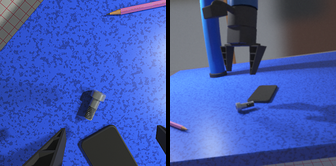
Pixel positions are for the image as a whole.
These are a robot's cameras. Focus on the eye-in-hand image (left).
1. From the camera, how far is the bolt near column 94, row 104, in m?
0.219 meters
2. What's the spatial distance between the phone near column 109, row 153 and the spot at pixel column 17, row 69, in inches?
8.5 inches
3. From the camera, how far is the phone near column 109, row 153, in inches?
9.2 inches
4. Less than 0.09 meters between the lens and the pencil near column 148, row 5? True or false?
false
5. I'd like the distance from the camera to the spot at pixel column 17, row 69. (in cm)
24.1 centimeters
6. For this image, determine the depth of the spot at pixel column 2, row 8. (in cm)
84.2 centimeters
